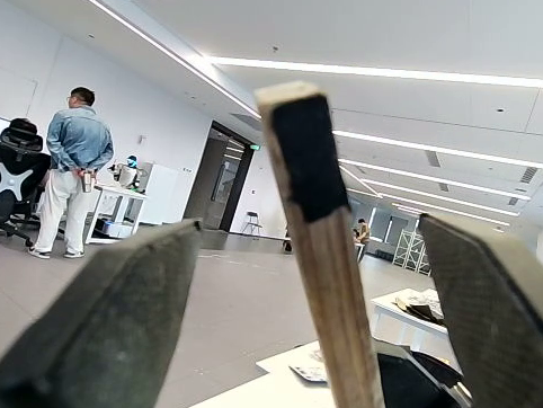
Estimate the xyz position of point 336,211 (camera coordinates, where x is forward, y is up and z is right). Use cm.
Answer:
(8.6, -0.2, 1.7)

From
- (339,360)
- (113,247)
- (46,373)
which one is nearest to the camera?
(46,373)

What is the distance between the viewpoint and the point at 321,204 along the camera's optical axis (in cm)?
8.5

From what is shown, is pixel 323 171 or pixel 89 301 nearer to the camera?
pixel 89 301

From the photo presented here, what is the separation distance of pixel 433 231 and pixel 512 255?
0.023 metres

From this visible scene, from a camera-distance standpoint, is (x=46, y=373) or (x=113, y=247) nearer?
(x=46, y=373)

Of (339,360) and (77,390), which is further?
(339,360)

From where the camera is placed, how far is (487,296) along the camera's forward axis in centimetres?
6.3

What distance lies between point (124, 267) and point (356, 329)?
6.7cm

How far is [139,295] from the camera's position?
0.223 feet

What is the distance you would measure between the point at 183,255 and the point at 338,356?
5.7 cm

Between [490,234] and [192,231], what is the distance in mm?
70

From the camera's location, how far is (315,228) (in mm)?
86

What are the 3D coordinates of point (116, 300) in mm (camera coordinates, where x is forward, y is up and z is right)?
(62, -17, -27)

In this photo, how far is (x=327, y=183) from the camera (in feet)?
0.276

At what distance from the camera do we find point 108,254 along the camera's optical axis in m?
0.069

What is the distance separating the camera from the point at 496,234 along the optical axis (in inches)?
2.70

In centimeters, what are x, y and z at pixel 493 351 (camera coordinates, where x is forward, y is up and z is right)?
(6.1, -2.8, 4.2)

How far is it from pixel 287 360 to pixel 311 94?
87.9 centimetres

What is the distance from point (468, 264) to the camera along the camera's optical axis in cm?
7.0

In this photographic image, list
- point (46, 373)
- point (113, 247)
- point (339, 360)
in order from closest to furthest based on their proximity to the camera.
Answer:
point (46, 373) → point (113, 247) → point (339, 360)

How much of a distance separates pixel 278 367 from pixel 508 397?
0.821 meters

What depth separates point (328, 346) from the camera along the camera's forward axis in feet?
0.332
